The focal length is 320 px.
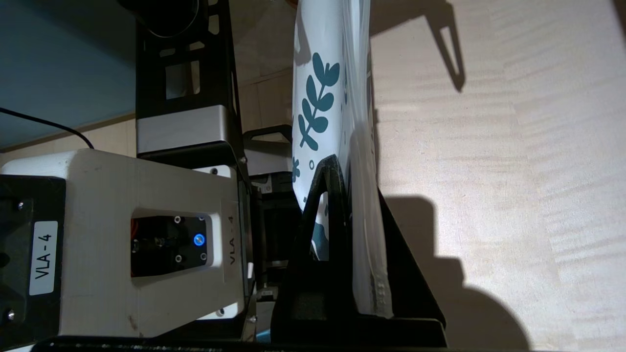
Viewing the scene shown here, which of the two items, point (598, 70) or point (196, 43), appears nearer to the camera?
point (598, 70)

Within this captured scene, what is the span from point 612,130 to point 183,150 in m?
0.461

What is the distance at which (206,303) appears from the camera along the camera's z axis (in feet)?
1.091

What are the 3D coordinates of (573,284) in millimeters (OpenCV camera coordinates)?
(181, 76, 218)

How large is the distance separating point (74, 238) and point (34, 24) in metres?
0.936

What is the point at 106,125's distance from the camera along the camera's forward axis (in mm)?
1429

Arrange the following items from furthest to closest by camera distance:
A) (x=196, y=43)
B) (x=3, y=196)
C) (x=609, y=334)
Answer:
1. (x=196, y=43)
2. (x=609, y=334)
3. (x=3, y=196)

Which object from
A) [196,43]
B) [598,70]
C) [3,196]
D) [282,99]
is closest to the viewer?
[3,196]

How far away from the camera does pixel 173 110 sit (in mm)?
463

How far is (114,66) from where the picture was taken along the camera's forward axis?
103.1 cm

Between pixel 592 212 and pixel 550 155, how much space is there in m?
0.048

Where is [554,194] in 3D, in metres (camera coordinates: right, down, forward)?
(0.176, 0.014, 0.229)

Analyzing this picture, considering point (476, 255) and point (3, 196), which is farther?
point (476, 255)

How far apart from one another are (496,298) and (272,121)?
1.070 metres

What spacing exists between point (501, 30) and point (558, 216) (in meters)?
0.154

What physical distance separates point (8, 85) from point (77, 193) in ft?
3.990

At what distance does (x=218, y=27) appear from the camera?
0.490 metres

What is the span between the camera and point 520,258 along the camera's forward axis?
0.749 ft

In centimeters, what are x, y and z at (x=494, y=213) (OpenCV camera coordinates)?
(13.6, 2.9, 23.7)

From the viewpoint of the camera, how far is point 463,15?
10.51 inches

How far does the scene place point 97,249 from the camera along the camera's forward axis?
0.682ft

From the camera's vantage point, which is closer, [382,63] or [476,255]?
[476,255]

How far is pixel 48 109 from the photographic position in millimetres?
1197
